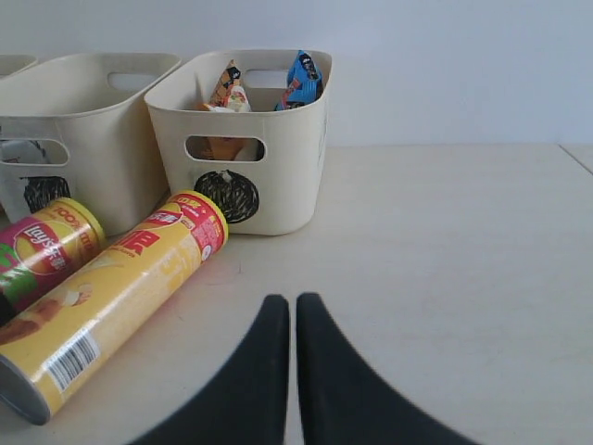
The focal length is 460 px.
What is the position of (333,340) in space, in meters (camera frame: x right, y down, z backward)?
(0.007, 0.027, -0.091)

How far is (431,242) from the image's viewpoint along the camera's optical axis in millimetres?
478

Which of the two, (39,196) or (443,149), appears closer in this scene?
(39,196)

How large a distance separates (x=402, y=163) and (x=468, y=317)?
0.30m

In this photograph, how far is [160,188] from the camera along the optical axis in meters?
0.53

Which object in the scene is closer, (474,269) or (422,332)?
(422,332)

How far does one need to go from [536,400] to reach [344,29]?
0.48 meters

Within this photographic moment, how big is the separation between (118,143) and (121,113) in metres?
0.03

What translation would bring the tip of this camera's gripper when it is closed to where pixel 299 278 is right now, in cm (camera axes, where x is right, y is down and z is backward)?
(0.5, 3.9, -31.4)

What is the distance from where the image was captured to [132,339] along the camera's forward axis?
0.38 meters

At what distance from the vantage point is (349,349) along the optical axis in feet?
0.29

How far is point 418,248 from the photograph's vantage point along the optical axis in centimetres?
46.9

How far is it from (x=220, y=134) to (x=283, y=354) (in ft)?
1.16

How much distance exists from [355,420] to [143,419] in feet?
0.97

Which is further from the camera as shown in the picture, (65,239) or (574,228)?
(574,228)

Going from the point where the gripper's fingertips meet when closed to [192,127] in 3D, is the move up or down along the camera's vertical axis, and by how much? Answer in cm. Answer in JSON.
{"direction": "up", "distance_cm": 10.3}

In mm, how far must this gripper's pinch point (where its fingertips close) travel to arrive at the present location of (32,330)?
241

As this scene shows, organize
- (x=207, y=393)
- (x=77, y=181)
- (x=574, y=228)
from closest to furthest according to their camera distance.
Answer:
(x=207, y=393) → (x=77, y=181) → (x=574, y=228)

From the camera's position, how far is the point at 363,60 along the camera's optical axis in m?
0.63

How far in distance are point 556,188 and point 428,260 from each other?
23.4 cm

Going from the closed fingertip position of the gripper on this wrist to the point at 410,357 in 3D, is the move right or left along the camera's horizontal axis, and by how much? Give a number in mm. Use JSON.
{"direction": "right", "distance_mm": 89}

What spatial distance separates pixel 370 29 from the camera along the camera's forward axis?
0.60 m

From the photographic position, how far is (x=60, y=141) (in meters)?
0.43

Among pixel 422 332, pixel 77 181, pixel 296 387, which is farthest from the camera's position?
pixel 77 181

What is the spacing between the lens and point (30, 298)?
14.08 inches

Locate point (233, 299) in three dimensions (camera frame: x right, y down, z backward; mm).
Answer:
(-55, 86, -412)

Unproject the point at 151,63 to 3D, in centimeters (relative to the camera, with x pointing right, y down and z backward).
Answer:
(-19.9, -19.5, -63.6)
